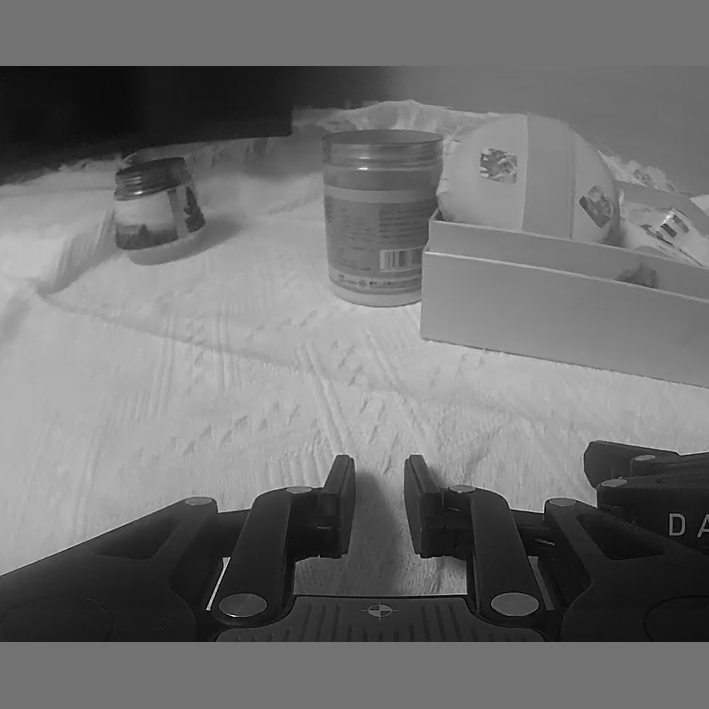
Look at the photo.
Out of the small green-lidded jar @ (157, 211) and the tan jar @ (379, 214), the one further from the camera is the small green-lidded jar.
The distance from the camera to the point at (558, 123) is 21.9 cm.
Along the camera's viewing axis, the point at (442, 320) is 24.4 cm out.
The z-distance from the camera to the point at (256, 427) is 19.9 cm.
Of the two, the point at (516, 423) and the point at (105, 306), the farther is the point at (105, 306).
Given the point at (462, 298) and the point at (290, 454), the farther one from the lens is the point at (462, 298).
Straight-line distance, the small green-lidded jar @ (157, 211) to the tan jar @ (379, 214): 20.4 cm.
